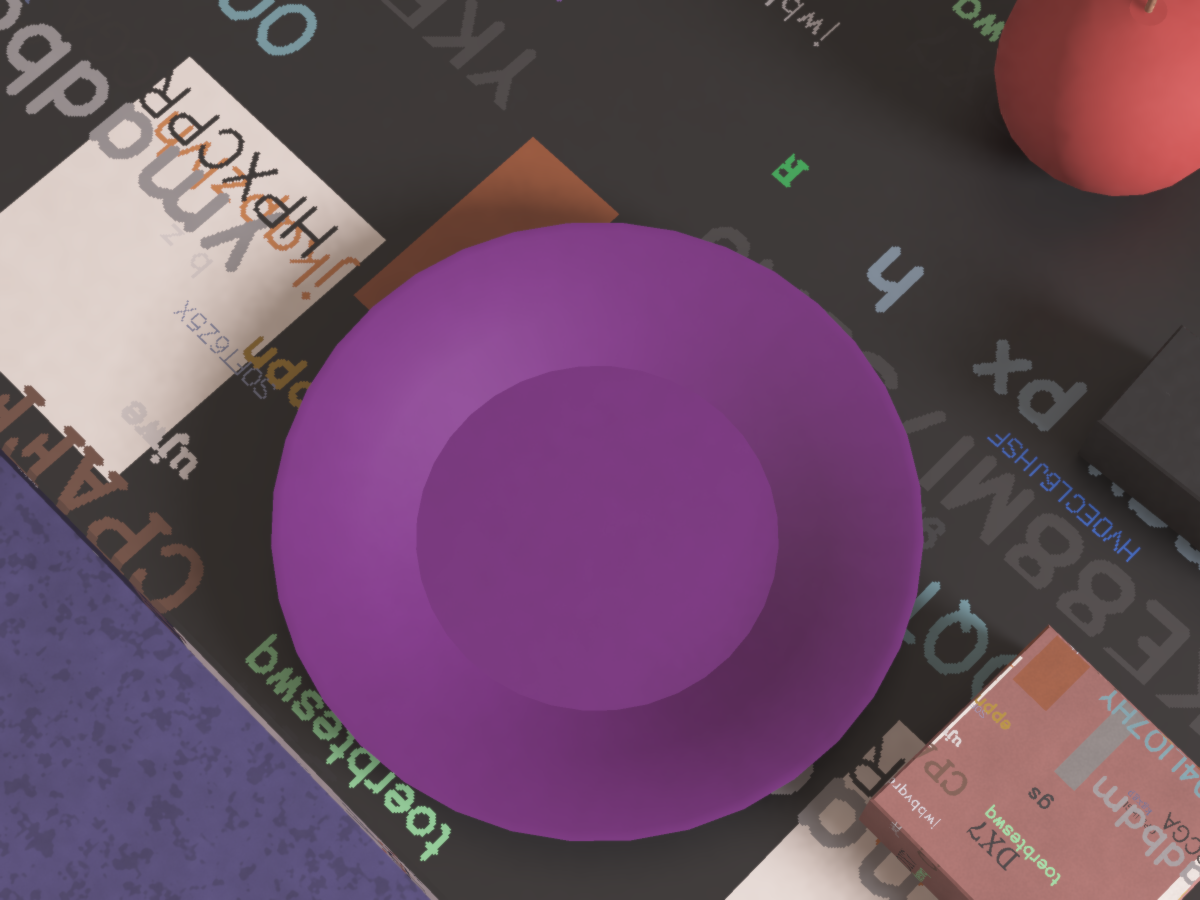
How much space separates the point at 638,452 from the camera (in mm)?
698

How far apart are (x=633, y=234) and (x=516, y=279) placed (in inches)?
1.55

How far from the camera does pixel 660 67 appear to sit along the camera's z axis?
0.750 m

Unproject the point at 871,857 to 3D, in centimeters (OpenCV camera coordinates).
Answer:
(8.0, 12.0, 65.8)

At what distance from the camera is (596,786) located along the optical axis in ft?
2.135

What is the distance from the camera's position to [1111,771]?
63.7cm

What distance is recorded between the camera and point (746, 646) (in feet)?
2.216

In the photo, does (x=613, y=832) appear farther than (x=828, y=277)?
No

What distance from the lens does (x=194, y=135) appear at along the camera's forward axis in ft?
2.429

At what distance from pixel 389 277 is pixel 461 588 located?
4.29 inches

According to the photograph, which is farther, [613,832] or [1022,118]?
[1022,118]

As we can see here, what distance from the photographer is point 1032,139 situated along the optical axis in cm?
69.8

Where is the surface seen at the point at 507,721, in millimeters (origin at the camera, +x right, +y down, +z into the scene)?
(-27, 80, 664)

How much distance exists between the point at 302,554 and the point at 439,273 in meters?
0.099

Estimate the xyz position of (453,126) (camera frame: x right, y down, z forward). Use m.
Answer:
(-0.048, -0.107, 0.742)

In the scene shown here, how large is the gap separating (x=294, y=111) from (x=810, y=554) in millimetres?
228

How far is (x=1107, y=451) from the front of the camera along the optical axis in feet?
2.246

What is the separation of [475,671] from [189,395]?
13.0 cm

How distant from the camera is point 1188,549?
0.691 m

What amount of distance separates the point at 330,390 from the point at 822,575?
0.527 ft
